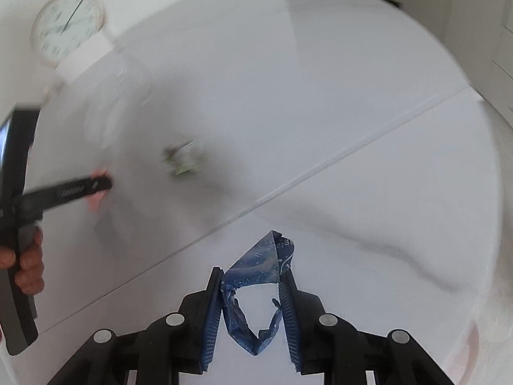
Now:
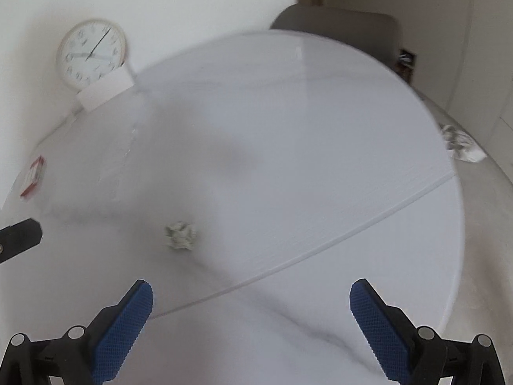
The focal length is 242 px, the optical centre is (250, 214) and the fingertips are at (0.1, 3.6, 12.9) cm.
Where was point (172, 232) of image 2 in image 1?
[172, 153]
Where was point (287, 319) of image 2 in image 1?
[332, 234]
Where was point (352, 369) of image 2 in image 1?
[423, 284]
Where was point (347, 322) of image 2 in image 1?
[403, 232]
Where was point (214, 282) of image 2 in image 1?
[231, 202]
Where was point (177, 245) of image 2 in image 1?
[181, 168]
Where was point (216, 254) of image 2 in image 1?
[228, 171]
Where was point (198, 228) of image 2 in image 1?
[204, 147]
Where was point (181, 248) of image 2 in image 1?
[185, 171]
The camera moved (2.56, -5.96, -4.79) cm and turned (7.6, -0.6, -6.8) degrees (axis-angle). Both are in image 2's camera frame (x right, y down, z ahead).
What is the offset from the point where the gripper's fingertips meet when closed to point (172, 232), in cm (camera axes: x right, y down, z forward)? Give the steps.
In image 1: (172, 153)
Lens distortion: too large to triangulate
Estimated depth ≈ 28.5 cm
Right of the camera ≈ -9.6 cm
Down from the camera ≈ 2.2 cm
Offset = (right, down, depth) - fingertips = (-9.6, 2.2, 28.5) - (0.1, 3.6, 12.9) = (-9.7, -1.4, 15.6) cm
Between the fingers? no
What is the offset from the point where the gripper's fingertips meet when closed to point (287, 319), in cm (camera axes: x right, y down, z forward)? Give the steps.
In image 1: (332, 234)
Lens distortion: small
Without the rotation = (332, 234) rotated by (-7.6, 0.6, 6.8) degrees = (332, 277)
Disparity in x = 332 - 287 = 45 px
Pixels from centre = 332 - 250 = 82 px
Depth = (focal length · move right - pixels from centre · move ahead) / disparity = (242 · 2.56 - 82 · (-4.79)) / 45 = (619.52 - (-392.78)) / 45 = 1012.3 / 45 = 22.5 cm
Right of the camera ≈ 3.7 cm
Down from the camera ≈ 10.5 cm
Offset = (right, down, depth) - fingertips = (3.7, 10.5, 22.5) - (0.1, 3.6, 12.9) = (3.6, 6.9, 9.6) cm
Between the fingers? no
